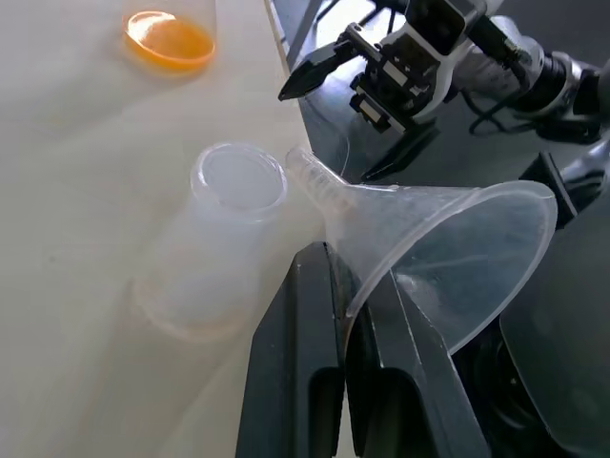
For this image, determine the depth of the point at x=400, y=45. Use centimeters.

approximately 27.1cm

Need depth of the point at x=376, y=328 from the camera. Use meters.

approximately 0.062m

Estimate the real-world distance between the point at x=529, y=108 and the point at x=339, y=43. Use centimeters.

approximately 22.1cm

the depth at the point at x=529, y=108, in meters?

approximately 0.375m

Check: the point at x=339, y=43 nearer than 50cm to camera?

yes

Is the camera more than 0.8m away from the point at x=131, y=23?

no

